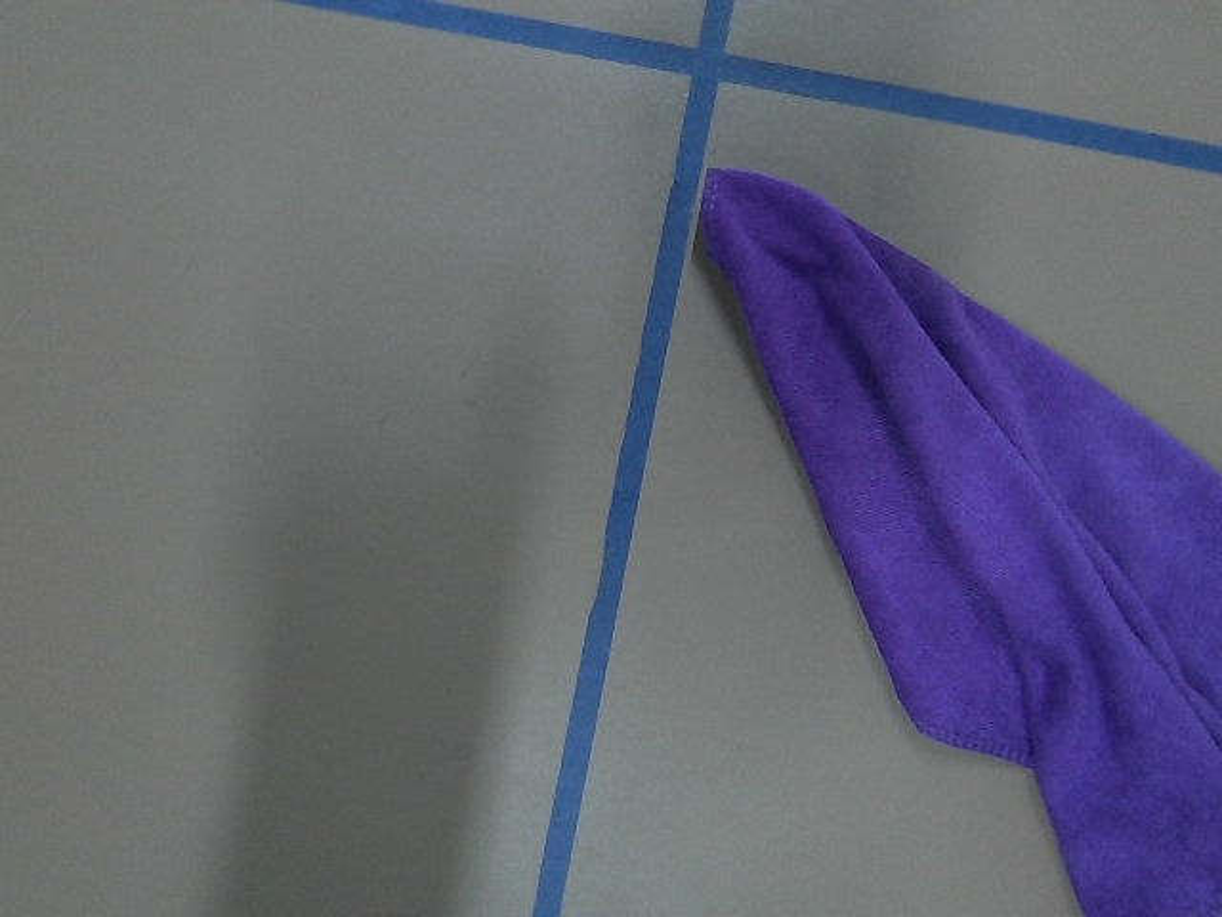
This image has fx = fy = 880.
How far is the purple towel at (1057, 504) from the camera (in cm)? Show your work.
Physical size ≈ 13.0 cm
Endpoints: (855, 590), (1186, 450)
Size in the image = √((1186 - 855)² + (590 - 450)²) = 359 px
Depth = focal length · physical size / size in the image = 880 · 13.0 / 359 = 31.9 cm
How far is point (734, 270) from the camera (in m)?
0.315
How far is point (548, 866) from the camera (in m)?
0.323
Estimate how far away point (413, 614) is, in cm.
32.3
